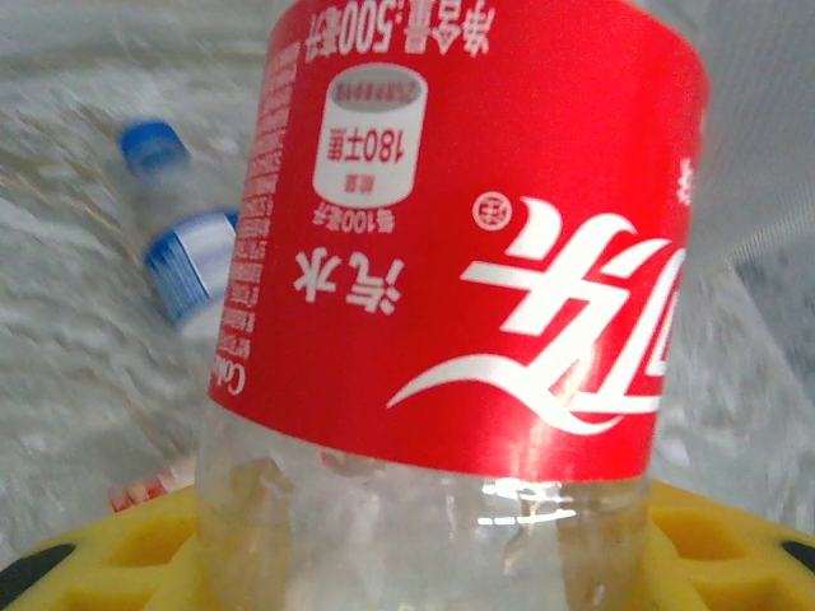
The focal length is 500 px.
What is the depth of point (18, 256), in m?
0.25
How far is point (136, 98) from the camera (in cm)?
30.6
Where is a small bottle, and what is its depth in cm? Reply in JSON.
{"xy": [191, 232], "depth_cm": 23.1}
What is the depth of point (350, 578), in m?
0.06
